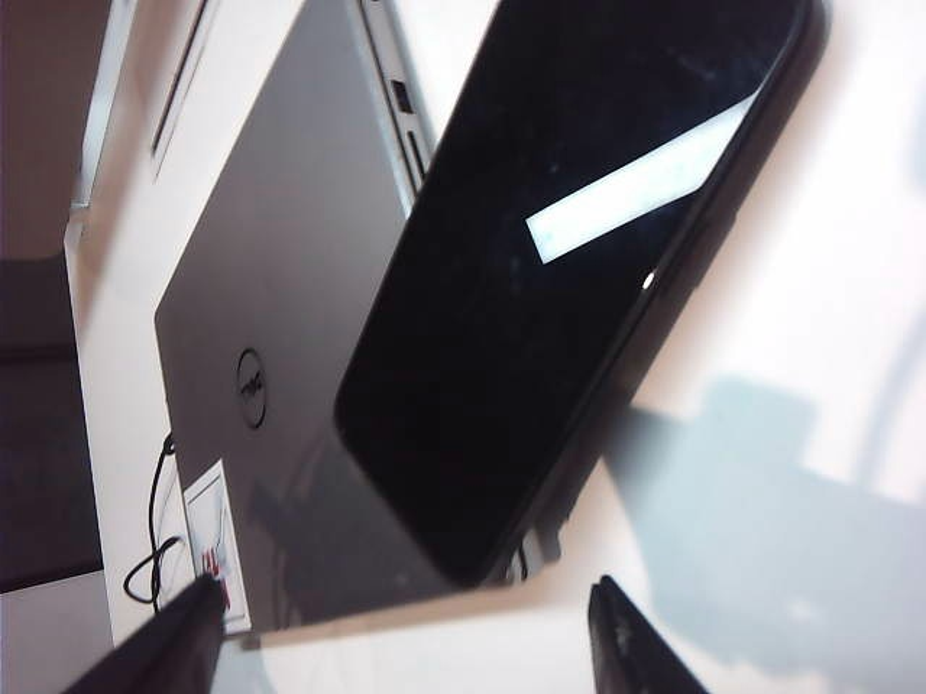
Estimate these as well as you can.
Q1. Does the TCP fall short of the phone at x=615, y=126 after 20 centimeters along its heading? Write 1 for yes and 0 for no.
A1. 0

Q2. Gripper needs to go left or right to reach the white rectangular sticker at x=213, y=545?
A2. left

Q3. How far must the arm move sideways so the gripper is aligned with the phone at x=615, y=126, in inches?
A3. 1.6 inches right

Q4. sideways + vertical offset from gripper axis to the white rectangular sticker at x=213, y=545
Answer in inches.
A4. 5.8 inches left, 8.9 inches down

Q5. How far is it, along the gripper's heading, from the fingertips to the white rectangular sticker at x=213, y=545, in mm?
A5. 207 millimeters

